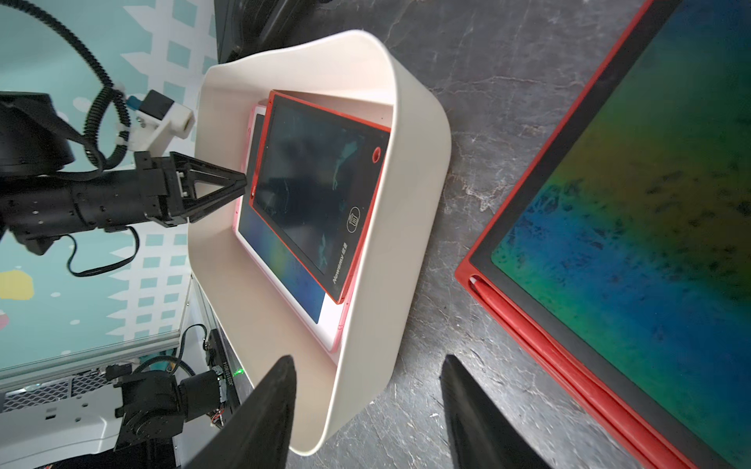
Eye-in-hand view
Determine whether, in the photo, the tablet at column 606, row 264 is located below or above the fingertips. In the photo, the tablet at column 606, row 264 is above the fingertips.
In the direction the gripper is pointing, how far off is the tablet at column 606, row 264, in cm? 4.4 cm more.
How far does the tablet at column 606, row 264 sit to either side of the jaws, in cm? 11.4 cm to the right to line up with the tablet at column 606, row 264.
